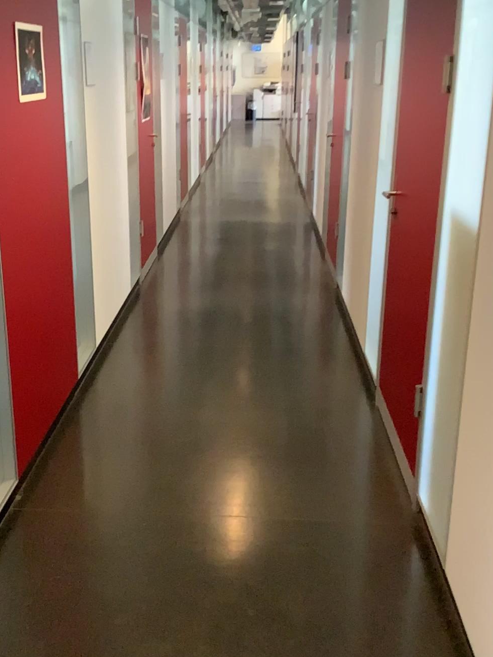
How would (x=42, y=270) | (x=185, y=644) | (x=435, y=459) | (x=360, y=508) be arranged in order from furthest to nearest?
(x=42, y=270) → (x=360, y=508) → (x=435, y=459) → (x=185, y=644)

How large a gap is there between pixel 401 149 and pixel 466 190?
3.92 feet

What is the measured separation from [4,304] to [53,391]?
2.44 ft

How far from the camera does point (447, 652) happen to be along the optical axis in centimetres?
232

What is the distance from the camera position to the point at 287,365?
4.44 meters

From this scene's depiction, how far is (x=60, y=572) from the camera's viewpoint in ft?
8.50

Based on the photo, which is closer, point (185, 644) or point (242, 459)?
point (185, 644)

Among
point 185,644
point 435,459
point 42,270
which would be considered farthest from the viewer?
point 42,270

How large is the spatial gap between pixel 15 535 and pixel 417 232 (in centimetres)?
195

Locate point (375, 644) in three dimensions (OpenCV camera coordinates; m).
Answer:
(0.37, 0.90, 2.33)

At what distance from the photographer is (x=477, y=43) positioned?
2.34 metres

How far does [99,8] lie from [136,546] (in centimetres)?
301

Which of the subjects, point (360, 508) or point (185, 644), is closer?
point (185, 644)

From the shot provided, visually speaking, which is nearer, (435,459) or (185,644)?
(185,644)

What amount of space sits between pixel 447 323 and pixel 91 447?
5.37 ft

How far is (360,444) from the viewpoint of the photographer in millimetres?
3542

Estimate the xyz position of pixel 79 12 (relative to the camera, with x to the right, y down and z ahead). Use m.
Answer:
(-0.86, -1.63, 4.09)

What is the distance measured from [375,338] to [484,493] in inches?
78.6

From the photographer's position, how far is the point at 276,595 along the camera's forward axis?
253cm

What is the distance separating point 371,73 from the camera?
434 centimetres

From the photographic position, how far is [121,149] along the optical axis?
16.0ft

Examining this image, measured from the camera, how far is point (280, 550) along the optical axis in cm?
276

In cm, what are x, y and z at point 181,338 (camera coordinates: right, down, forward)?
(-39, 6, 481)
